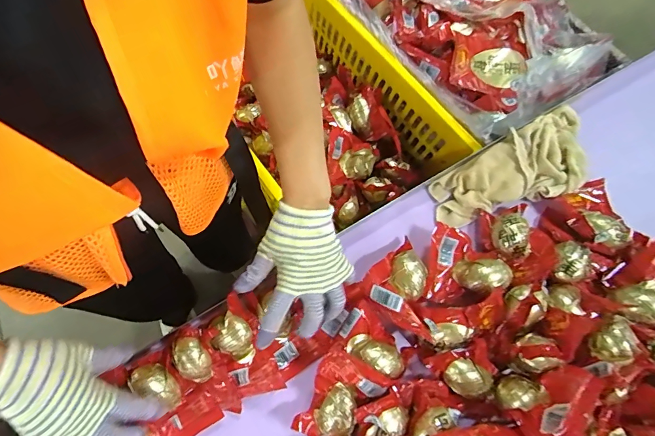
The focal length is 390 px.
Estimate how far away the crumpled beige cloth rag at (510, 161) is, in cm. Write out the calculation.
Endpoints: (428, 193), (579, 144)
Physical span ~ 21.2 cm
Span in pixels = sqrt((579 - 428)**2 + (193 - 144)**2) = 159 px
Distance = focal length * physical span / span in pixels = 390 * 21.2 / 159 = 52.0 cm
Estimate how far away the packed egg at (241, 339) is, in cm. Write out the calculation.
Endpoints: (229, 293), (263, 393)
Physical span ~ 12.2 cm
Span in pixels = sqrt((263 - 229)**2 + (393 - 293)**2) = 106 px
Distance = focal length * physical span / span in pixels = 390 * 12.2 / 106 = 44.9 cm
